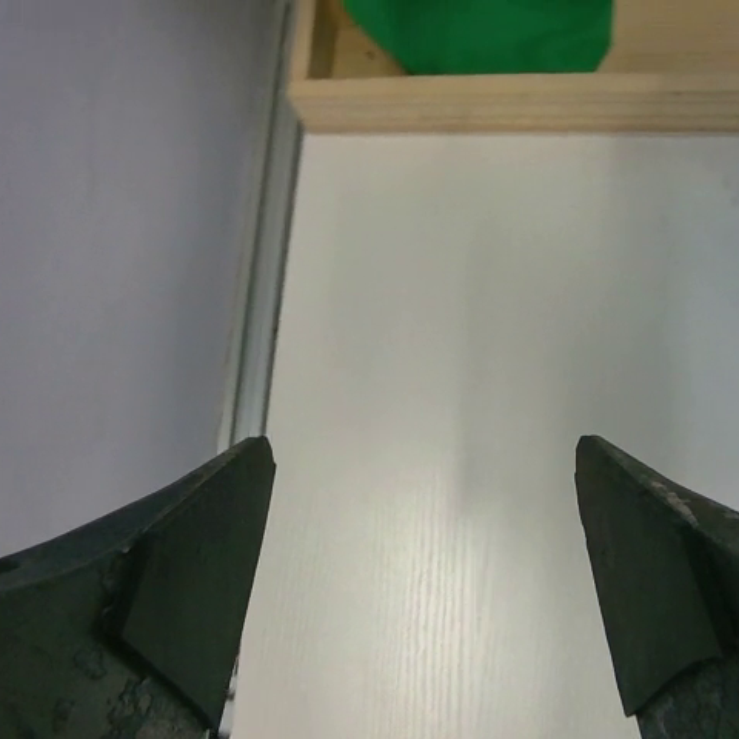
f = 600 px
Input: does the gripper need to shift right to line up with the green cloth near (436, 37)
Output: yes
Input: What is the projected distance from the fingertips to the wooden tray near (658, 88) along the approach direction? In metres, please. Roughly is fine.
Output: 0.32 m
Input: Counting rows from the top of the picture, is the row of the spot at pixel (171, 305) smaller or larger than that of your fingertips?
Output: smaller
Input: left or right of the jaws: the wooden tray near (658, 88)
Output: right
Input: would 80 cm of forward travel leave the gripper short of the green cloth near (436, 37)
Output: no
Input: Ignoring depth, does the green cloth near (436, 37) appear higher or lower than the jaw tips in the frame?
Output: higher
